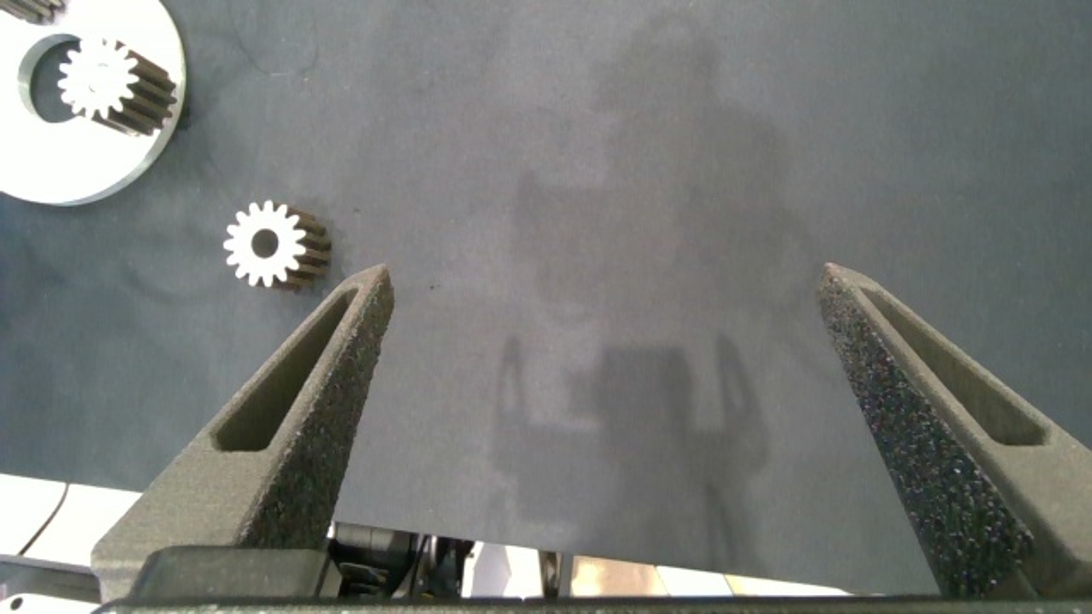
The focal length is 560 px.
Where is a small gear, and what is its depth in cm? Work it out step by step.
Position in the image: (278, 244)
Edges: (275, 285), (279, 205)
Size in the image = √((279 - 275)² + (285 - 205)²) = 80 px
Actual size ≈ 3.9 cm
Depth = focal length × actual size / size in the image = 560 × 3.9 / 80 = 27.3 cm
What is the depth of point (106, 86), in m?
0.27
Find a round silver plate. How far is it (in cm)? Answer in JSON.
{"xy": [70, 161], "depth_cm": 30.0}
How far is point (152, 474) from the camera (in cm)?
29.2
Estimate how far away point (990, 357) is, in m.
0.25
